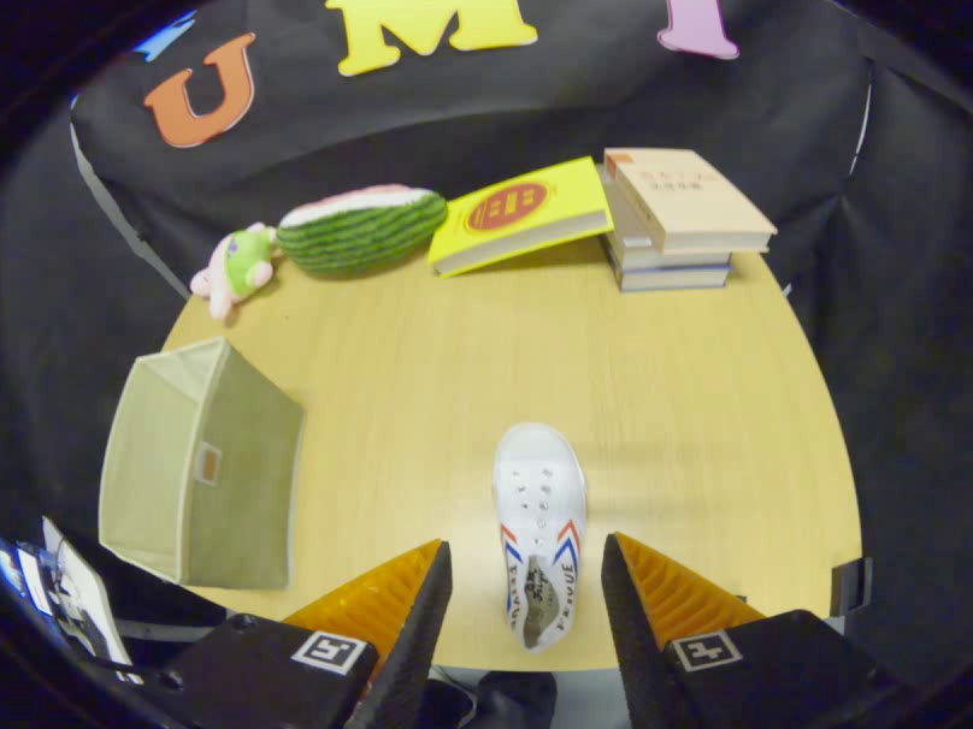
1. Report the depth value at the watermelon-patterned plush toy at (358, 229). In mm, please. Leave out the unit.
486
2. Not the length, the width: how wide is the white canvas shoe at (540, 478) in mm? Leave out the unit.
69
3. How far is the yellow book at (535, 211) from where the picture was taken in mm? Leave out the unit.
475
